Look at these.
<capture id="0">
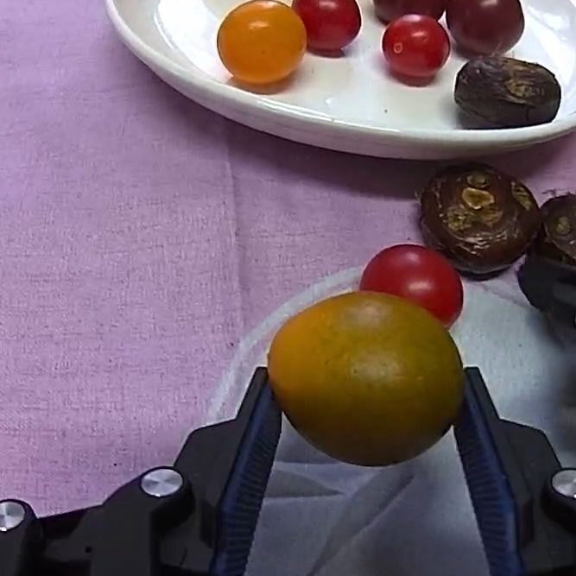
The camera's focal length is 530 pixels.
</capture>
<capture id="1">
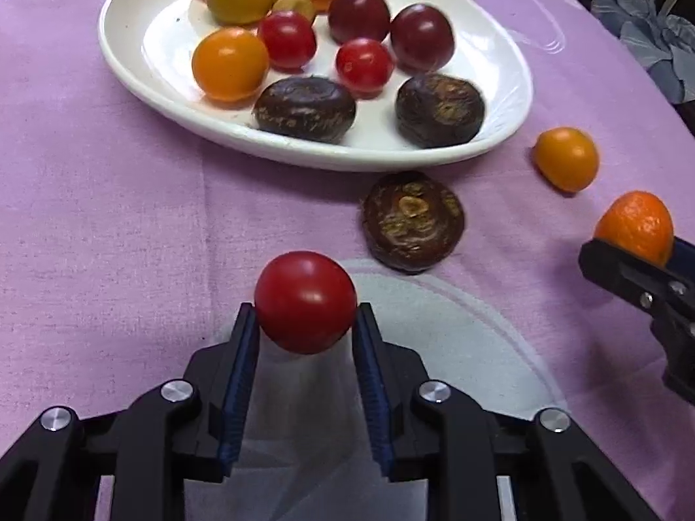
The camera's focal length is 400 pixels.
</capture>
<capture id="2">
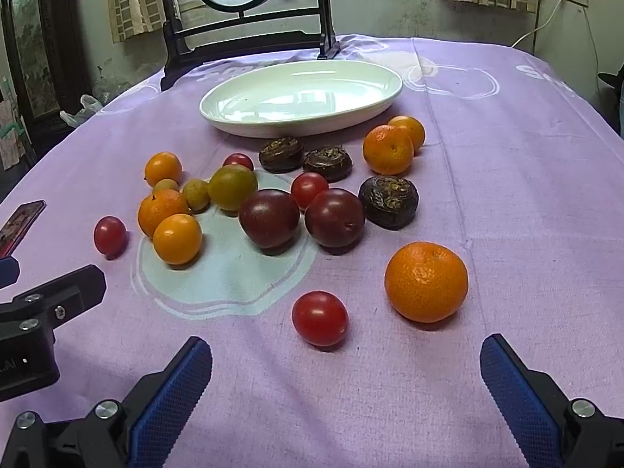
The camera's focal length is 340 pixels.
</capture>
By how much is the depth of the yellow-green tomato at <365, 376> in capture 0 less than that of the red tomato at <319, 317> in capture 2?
0.067 metres

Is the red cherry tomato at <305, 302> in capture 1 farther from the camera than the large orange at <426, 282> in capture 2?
no

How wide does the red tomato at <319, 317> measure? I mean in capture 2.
about 0.032 metres

